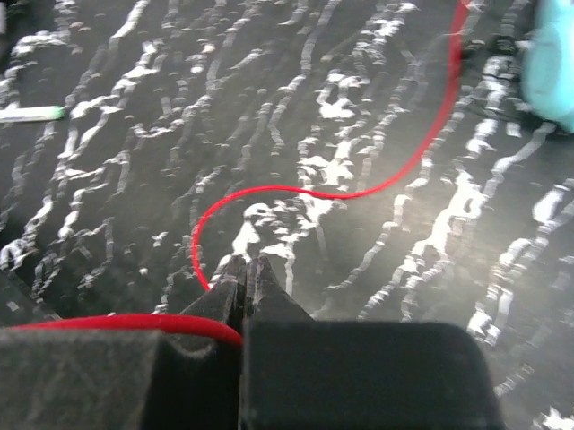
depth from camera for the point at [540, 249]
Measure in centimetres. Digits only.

30.0

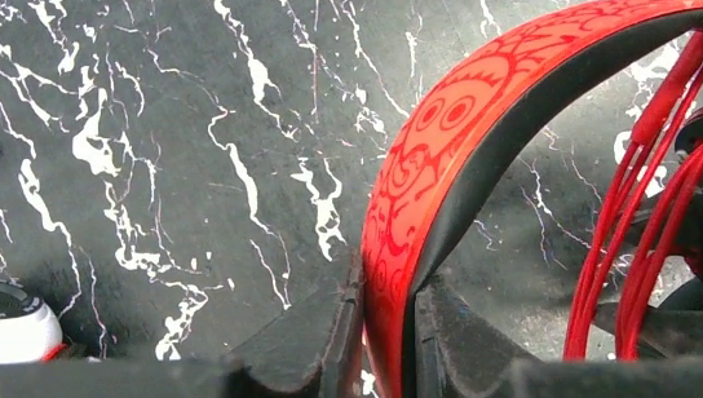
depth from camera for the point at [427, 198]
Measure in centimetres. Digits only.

11.1

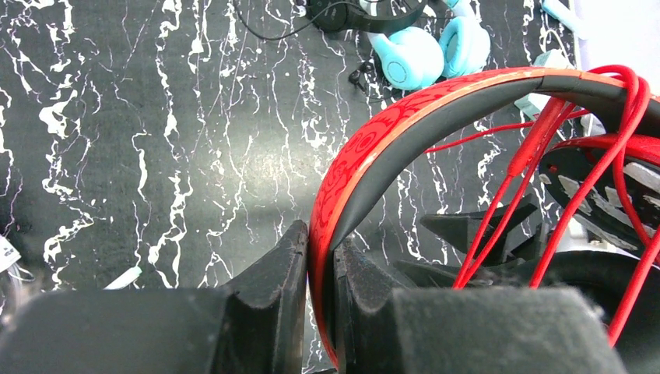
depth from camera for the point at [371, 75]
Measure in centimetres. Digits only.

50.9

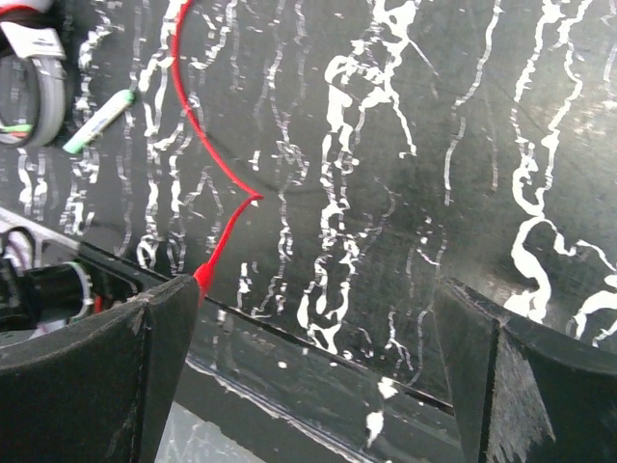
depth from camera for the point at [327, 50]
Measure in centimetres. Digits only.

29.9

